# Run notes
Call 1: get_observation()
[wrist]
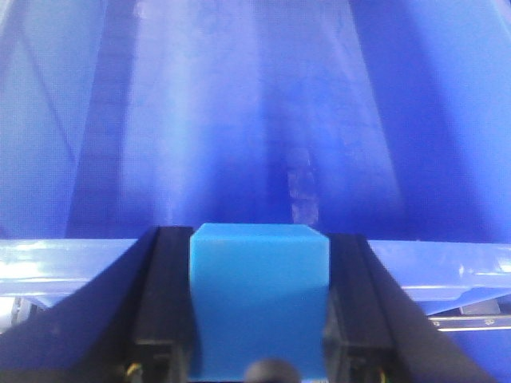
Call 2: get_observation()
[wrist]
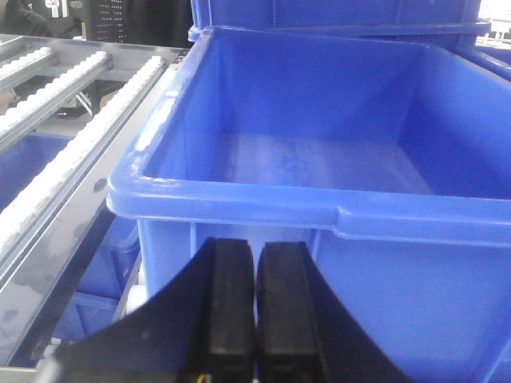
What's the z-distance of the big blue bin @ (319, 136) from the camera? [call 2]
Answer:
672 millimetres.
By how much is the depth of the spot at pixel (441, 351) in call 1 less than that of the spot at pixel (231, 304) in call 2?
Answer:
22 millimetres.
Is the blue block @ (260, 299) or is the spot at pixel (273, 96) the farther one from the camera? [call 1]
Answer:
The spot at pixel (273, 96).
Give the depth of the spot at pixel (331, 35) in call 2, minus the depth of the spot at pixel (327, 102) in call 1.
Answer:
156 millimetres.
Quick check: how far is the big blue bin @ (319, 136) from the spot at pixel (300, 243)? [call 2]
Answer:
574 millimetres.
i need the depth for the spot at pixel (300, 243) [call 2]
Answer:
115 millimetres.
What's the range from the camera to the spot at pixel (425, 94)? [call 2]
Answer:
573 millimetres.
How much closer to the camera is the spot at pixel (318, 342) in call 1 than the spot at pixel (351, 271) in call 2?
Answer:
136 millimetres.
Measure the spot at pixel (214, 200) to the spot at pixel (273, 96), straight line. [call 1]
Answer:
145 millimetres.
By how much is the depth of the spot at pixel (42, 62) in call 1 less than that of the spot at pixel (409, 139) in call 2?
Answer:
371 millimetres.
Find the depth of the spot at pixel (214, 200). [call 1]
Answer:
361 millimetres.
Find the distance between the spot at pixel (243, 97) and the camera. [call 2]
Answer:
635 millimetres.
